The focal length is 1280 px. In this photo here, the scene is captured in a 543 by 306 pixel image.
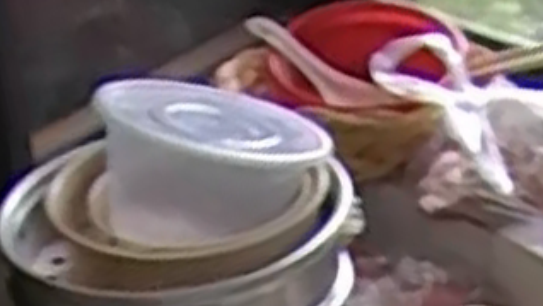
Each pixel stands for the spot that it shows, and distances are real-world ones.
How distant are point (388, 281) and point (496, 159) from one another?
0.128 m

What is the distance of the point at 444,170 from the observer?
1.058m

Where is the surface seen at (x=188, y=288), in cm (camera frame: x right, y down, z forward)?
(-5.6, 9.1, 86.3)

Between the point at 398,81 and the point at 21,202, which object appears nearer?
the point at 21,202

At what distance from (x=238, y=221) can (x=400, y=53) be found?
26.1cm

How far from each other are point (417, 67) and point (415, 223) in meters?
0.146

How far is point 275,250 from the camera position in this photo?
888 millimetres

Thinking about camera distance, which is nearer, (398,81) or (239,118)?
(239,118)

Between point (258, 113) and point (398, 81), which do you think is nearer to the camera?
point (258, 113)

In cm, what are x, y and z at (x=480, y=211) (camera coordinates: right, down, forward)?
(17.4, 4.8, 105.6)

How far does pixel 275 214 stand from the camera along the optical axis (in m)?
0.937

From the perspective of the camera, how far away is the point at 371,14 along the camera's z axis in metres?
1.179

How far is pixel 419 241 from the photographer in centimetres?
107.0

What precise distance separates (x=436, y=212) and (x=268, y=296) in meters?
0.227

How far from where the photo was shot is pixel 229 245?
87.5 centimetres

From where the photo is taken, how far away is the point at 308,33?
1.226m

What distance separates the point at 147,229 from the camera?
0.985 m

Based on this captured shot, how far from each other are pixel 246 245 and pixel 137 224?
0.135 meters

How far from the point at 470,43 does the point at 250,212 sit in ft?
1.250

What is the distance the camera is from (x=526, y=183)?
1042 mm

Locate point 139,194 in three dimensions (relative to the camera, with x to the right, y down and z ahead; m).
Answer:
(-0.100, 0.031, 0.976)
